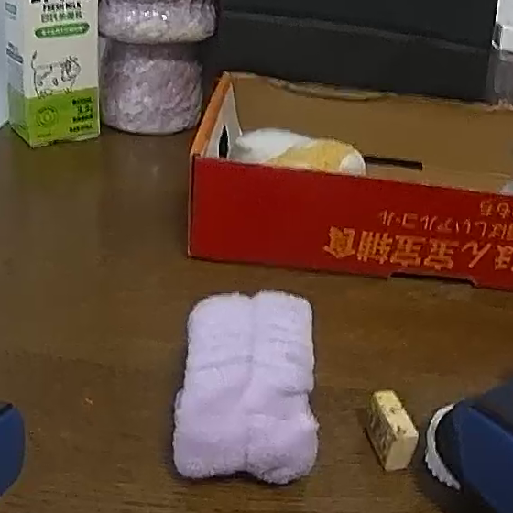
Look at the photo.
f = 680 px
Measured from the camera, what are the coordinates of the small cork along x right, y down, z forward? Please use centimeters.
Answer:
(6.4, 8.2, 28.4)
